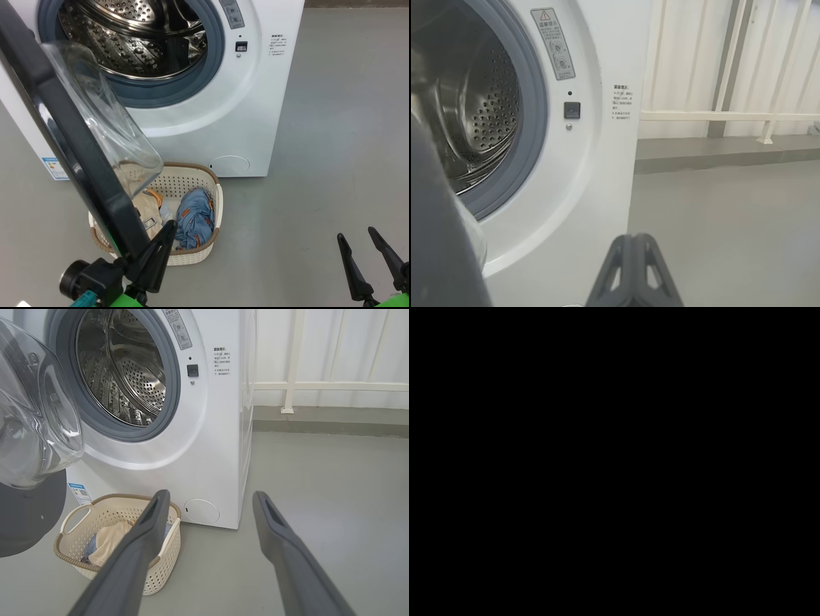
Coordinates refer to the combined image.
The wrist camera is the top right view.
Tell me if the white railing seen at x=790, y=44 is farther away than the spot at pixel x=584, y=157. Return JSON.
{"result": true}
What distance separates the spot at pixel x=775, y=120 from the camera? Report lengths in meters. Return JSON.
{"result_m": 1.592}
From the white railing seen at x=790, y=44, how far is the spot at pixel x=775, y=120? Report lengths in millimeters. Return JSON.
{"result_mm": 337}
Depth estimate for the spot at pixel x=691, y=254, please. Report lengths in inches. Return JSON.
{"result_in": 36.4}
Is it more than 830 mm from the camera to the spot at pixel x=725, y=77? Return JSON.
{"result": true}
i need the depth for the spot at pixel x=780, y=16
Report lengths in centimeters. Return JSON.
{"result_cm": 141.5}
